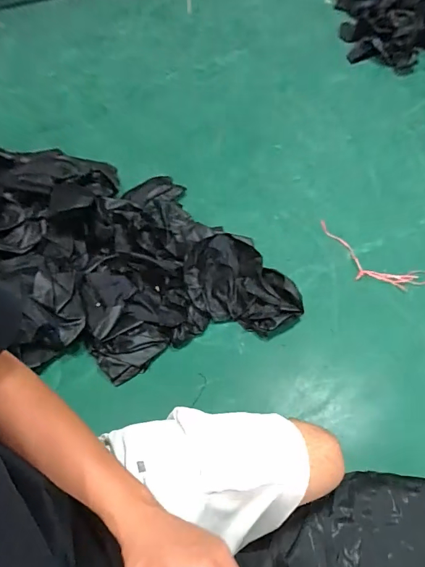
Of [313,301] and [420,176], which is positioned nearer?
[313,301]

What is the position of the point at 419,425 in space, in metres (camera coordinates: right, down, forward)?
(0.503, 0.348, 0.923)

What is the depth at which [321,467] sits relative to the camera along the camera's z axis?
0.584 metres

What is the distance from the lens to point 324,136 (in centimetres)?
161.5

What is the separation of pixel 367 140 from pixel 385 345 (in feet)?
2.673

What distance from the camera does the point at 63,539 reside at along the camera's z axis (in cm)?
37.4

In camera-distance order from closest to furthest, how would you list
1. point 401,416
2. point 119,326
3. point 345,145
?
point 401,416 < point 119,326 < point 345,145

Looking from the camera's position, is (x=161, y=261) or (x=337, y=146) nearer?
(x=161, y=261)

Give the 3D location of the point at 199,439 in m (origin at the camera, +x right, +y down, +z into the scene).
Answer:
(-0.017, 0.231, 0.566)

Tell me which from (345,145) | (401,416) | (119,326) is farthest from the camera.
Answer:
(345,145)

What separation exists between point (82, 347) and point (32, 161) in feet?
2.005

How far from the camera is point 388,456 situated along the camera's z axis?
0.884 metres

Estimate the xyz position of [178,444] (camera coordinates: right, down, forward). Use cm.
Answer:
(-4.6, 22.8, 54.6)

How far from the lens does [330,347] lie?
1106 millimetres

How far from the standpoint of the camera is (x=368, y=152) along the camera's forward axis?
62.00 inches

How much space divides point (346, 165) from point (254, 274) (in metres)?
0.614

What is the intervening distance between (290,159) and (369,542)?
49.70 inches

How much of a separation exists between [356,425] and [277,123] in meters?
1.123

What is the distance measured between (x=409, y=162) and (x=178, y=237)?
83.4 centimetres

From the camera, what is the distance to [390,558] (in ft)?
1.831

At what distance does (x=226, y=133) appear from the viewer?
1641mm

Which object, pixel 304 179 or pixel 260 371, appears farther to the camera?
pixel 304 179

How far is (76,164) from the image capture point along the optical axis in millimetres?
1441
